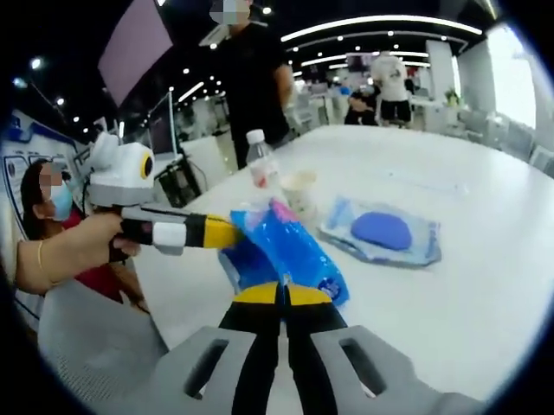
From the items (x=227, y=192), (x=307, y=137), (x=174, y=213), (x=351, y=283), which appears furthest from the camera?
(x=307, y=137)

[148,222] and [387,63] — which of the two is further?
[387,63]

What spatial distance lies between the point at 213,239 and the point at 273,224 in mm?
60

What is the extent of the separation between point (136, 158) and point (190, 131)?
530.6 cm

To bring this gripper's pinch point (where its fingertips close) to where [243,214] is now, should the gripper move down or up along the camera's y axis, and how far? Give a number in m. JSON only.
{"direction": "up", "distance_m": 0.045}

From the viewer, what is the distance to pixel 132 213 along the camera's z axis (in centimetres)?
12.9

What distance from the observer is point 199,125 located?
4.539m

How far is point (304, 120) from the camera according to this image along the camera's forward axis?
9.761 feet

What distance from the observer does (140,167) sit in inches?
5.64

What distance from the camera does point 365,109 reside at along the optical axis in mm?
1976

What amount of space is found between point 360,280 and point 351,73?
3.468 meters

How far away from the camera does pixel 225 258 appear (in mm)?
191

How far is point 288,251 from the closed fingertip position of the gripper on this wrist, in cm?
3.1

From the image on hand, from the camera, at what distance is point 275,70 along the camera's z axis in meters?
0.656

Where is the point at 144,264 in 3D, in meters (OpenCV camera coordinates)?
(-0.333, 0.146, 0.339)

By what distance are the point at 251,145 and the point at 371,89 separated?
103.13 inches

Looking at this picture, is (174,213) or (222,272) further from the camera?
(222,272)

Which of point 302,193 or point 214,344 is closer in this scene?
point 214,344

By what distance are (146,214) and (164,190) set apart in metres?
1.725

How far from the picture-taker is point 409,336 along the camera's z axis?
0.423 feet

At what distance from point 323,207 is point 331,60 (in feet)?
18.281

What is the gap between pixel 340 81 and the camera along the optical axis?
12.188 feet

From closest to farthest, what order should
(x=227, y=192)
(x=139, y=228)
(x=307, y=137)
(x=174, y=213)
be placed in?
(x=139, y=228) < (x=174, y=213) < (x=227, y=192) < (x=307, y=137)

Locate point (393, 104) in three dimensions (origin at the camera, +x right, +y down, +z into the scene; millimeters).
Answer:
(1535, -1365, 1872)

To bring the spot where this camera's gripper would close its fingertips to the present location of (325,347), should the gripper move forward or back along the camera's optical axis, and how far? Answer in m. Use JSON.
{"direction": "back", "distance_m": 0.082}

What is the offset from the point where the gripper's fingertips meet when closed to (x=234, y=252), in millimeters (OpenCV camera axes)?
(-61, -3, 60)

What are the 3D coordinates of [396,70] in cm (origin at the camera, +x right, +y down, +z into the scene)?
(149.7, -173.9, 153.5)
